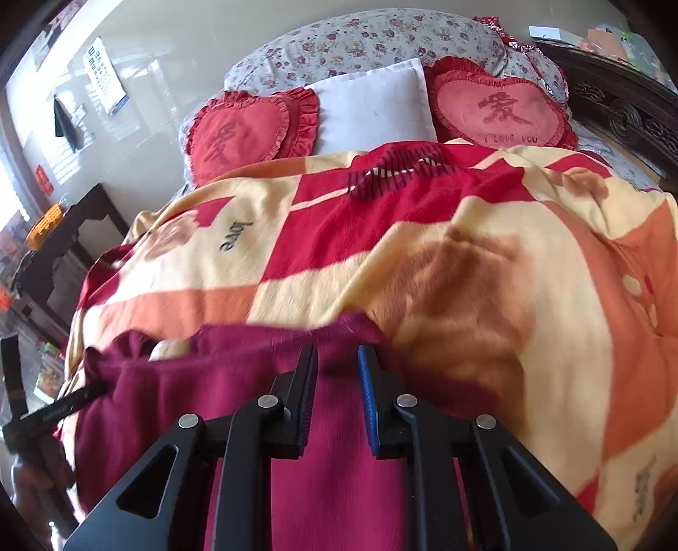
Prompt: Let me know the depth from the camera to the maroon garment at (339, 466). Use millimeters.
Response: 97 mm.

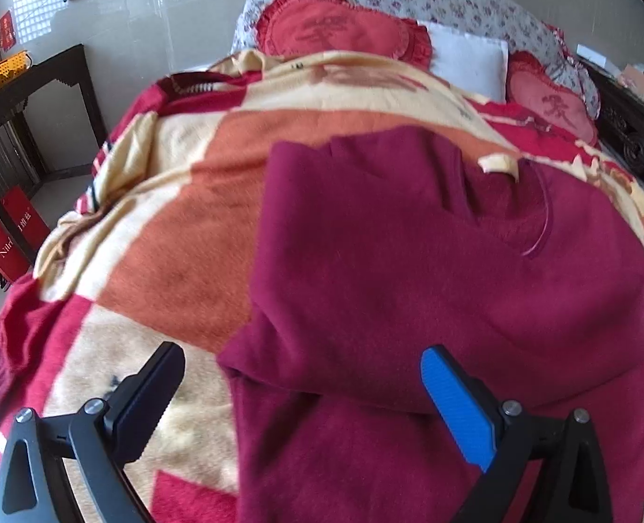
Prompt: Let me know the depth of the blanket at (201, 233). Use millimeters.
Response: 182 mm.

